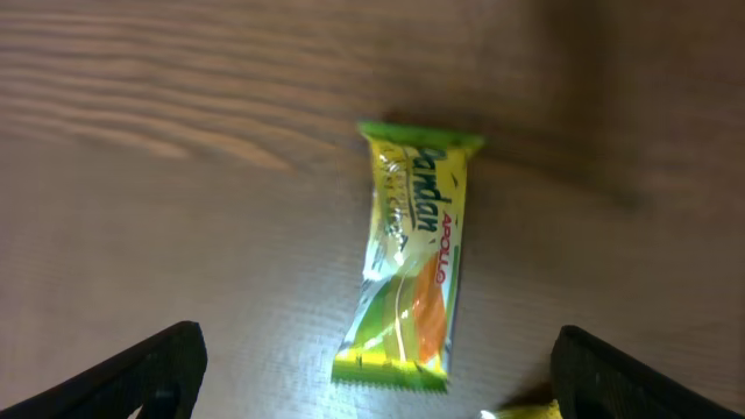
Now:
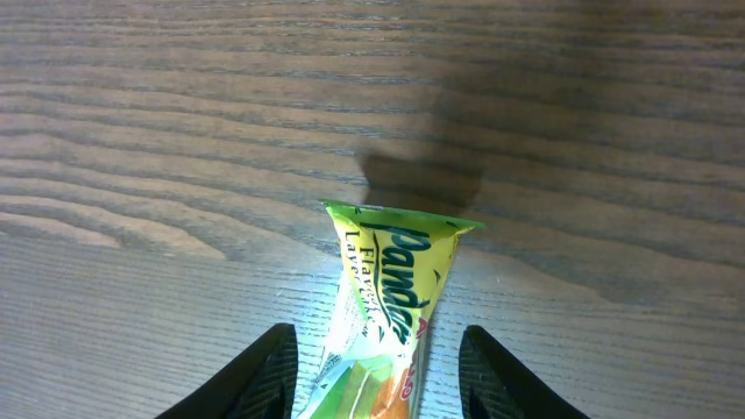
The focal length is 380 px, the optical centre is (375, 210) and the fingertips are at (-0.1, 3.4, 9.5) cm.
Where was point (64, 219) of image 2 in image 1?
[141, 132]
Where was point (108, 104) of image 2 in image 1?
[200, 36]
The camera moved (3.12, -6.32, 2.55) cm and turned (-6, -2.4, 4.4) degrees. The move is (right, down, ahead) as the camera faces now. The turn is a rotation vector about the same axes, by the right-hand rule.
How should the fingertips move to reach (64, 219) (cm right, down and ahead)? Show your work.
Match in image 1: (141, 132)
Lens distortion: small
Corrected for the turn = (141, 132) rotated by (6, 2.4, -4.4) degrees = (150, 110)
Shift in y = 110 − 219 = -109 px
Pixels from centre = 110 − 210 = -100 px
Depth = (focal length × move down − pixels from centre × move ahead) / shift = (380 × (-6.32) − (-100) × 2.55) / (-109) = (-2401.6 − (-255)) / (-109) = -2146.6 / (-109) = 19.7 cm
Right of the camera ≈ -16.4 cm
Down from the camera ≈ 0.5 cm
From the fingertips = (right, down, depth) − fingertips = (-16.4, 0.5, 19.7) − (-0.1, 3.4, 9.5) = (-16.3, -2.9, 10.2) cm
Between the fingers? no
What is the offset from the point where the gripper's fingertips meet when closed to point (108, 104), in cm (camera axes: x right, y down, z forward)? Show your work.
Match in image 1: (200, 36)
Lens distortion: small
Corrected for the turn = (200, 36) rotated by (6, 2.4, -4.4) degrees = (196, 4)
Shift in y = 4 − 104 = -100 px
Pixels from centre = 4 − 210 = -206 px
Depth = (focal length × move down − pixels from centre × move ahead) / shift = (380 × (-6.32) − (-206) × 2.55) / (-100) = (-2401.6 − (-525.3)) / (-100) = -1876.3 / (-100) = 18.8 cm
Right of the camera ≈ -13.4 cm
Down from the camera ≈ -5.3 cm
From the fingertips = (right, down, depth) − fingertips = (-13.4, -5.3, 18.8) − (-0.1, 3.4, 9.5) = (-13.3, -8.7, 9.3) cm
Between the fingers? no
